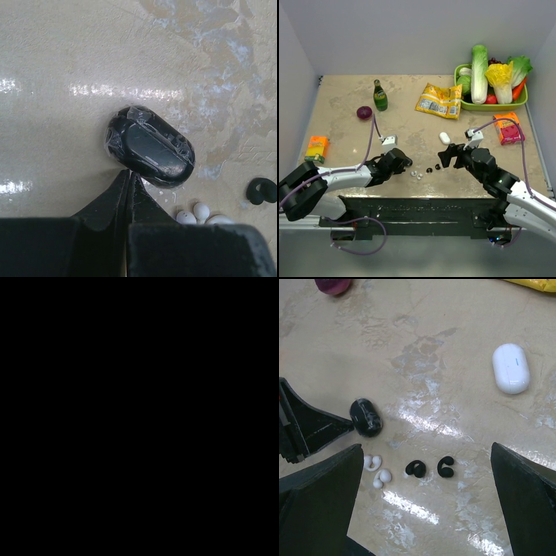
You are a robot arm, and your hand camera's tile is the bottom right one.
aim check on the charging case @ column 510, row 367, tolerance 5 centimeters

Nope

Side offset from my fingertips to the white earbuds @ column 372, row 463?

Left: 7.9 centimeters

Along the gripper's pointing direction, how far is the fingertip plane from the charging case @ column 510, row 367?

Approximately 13.9 centimeters

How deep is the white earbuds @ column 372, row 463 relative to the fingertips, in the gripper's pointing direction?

Approximately 7.9 centimeters

